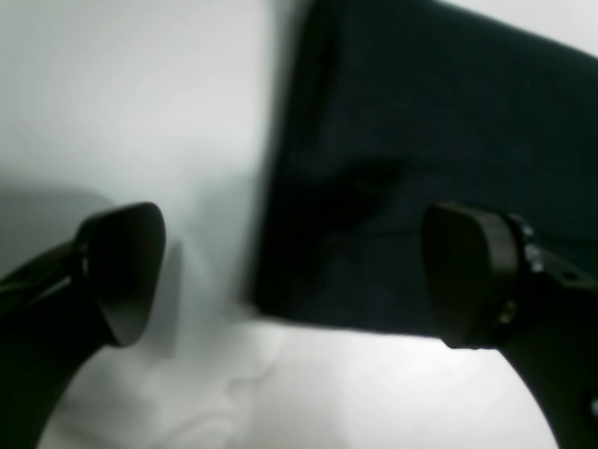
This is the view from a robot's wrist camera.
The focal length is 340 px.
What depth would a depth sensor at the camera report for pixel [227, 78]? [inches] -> 6.1
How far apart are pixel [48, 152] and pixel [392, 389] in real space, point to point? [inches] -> 7.6
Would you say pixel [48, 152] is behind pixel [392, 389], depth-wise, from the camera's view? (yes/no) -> no
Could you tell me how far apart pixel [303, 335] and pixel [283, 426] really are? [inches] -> 1.7
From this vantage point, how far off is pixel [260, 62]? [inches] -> 6.2
